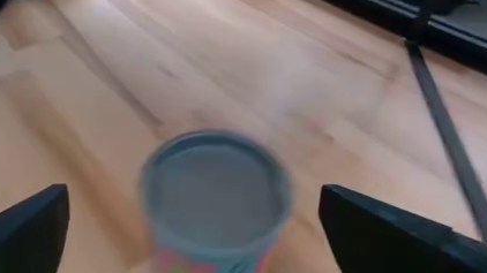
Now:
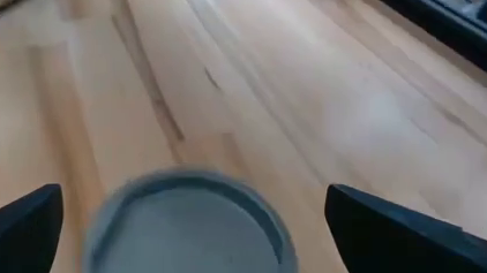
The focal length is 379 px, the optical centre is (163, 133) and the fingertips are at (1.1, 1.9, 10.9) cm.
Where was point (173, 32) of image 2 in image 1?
[119, 39]
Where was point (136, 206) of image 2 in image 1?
[163, 169]
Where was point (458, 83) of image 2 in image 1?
[346, 31]
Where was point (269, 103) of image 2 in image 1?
[218, 79]
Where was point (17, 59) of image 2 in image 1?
out of view
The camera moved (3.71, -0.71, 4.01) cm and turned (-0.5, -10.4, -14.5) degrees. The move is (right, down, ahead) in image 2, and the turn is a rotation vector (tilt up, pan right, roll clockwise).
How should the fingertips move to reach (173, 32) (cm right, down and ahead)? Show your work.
In image 1: (119, 39)
Lens distortion: small
With the camera's turn undone = (119, 39) rotated by (0.5, 10.4, 14.5) degrees = (213, 36)
Shift in x = 213 − 173 = 40 px
Pixels from centre = 213 − 163 = 50 px
Depth = (focal length × move right − pixels from centre × move ahead) / shift = (379 × 3.71 − 50 × 4.01) / 40 = (1406.09 − 200.5) / 40 = 1205.59 / 40 = 30.1 cm
Right of the camera = (x − centre x) × depth / focal length = (173 − 163) × 30.1 / 379 = 0.8 cm
Down from the camera = (y − centre y) × depth / focal length = (32 − 133) × 30.1 / 379 = -8.0 cm
Offset = (right, down, depth) − fingertips = (0.8, -8.0, 30.1) − (1.1, 1.9, 10.9) = (-0.3, -9.9, 19.2) cm
Between the fingers? no
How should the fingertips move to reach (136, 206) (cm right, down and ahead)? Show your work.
In image 1: (163, 169)
Lens distortion: small
With the camera's turn undone = (163, 169) rotated by (0.5, 10.4, 14.5) degrees = (223, 174)
Shift in x = 223 − 136 = 87 px
Pixels from centre = 223 − 163 = 60 px
Depth = (focal length × move right − pixels from centre × move ahead) / shift = (379 × 3.71 − 60 × 4.01) / 87 = (1406.09 − 240.6) / 87 = 1165.49 / 87 = 13.4 cm
Right of the camera = (x − centre x) × depth / focal length = (136 − 163) × 13.4 / 379 = -1.0 cm
Down from the camera = (y − centre y) × depth / focal length = (206 − 133) × 13.4 / 379 = 2.6 cm
Offset = (right, down, depth) − fingertips = (-1.0, 2.6, 13.4) − (1.1, 1.9, 10.9) = (-2.1, 0.7, 2.5) cm
Between the fingers? no
